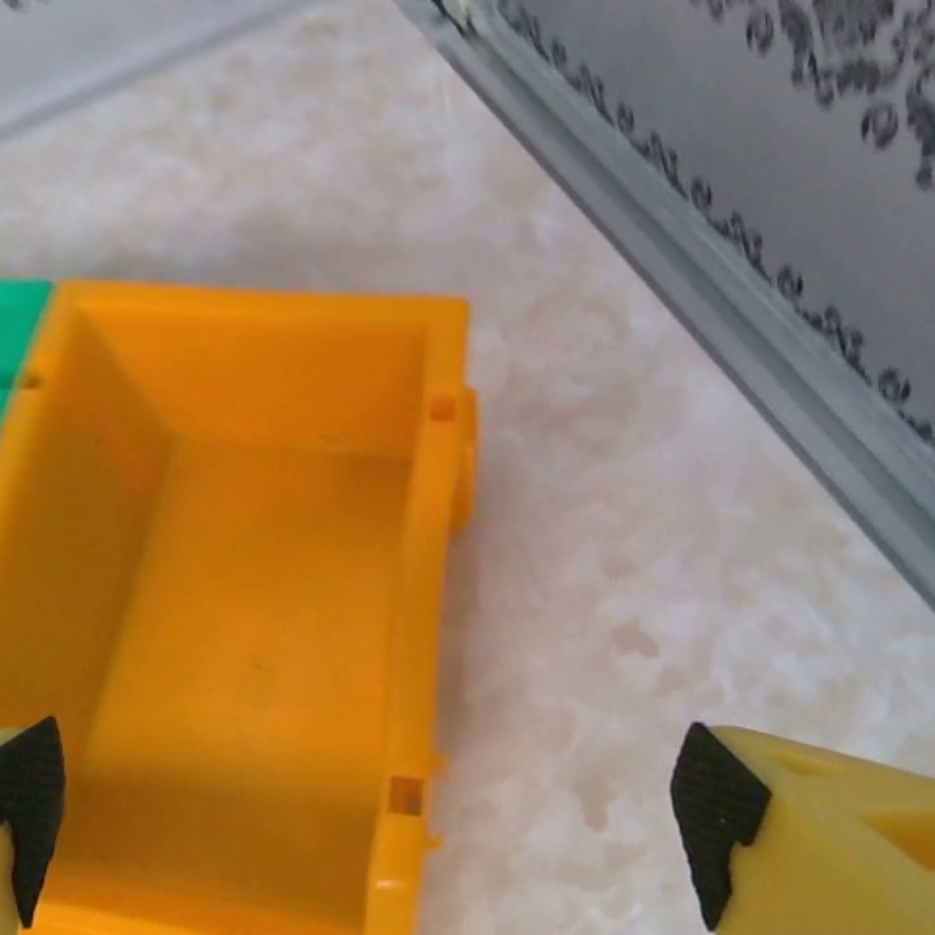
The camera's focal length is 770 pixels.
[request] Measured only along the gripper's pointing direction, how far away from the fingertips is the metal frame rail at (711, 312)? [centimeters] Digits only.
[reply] 22.1
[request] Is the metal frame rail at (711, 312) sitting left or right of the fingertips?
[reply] right
